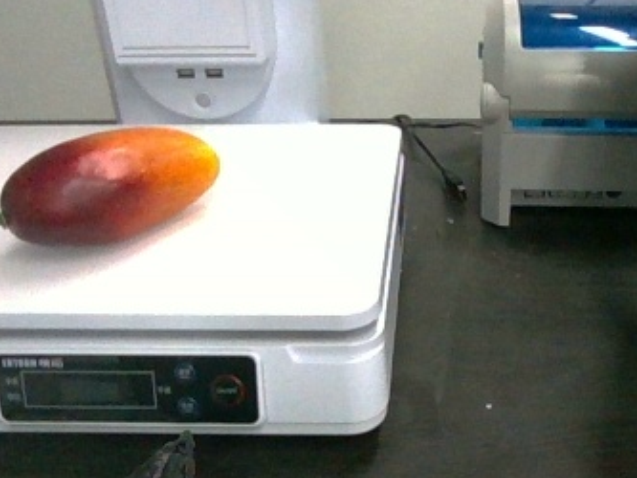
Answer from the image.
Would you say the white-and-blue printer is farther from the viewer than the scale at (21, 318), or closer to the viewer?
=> farther
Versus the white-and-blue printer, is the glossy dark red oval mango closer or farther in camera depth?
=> closer
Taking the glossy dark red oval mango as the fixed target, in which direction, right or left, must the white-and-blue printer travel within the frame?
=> left
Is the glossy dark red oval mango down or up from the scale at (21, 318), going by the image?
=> up
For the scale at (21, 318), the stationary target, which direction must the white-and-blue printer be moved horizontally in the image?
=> left
